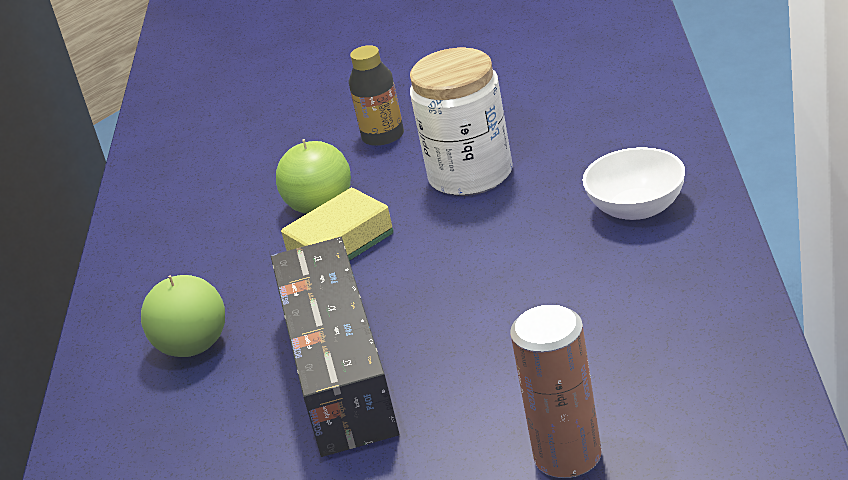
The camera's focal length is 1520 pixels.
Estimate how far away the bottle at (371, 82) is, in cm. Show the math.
True size ≈ 10.8 cm
Edge pixels: (363, 46), (385, 144)
Size in pixels = √((385 - 363)² + (144 - 46)²) = 100 px
Distance from the camera = focal length × true size / size in pixels = 1520 × 10.8 / 100 = 164.2 cm
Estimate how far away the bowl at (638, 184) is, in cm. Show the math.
True size ≈ 9.6 cm
Edge pixels: (583, 184), (682, 184)
Size in pixels = 682 - 583 = 99 px
Distance from the camera = focal length × true size / size in pixels = 1520 × 9.6 / 99 = 147.4 cm
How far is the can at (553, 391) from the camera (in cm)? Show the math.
True size ≈ 5.2 cm
Edge pixels: (522, 397), (591, 385)
Size in pixels = √((591 - 522)² + (397 - 385)²) = 70 px
Distance from the camera = focal length × true size / size in pixels = 1520 × 5.2 / 70 = 112.9 cm
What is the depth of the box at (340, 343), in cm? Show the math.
True size ≈ 6.6 cm
Edge pixels: (294, 356), (372, 335)
Size in pixels = √((372 - 294)² + (356 - 335)²) = 81 px
Distance from the camera = focal length × true size / size in pixels = 1520 × 6.6 / 81 = 123.9 cm
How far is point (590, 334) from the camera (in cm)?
130.8
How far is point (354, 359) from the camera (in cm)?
122.9
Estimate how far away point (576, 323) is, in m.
1.108
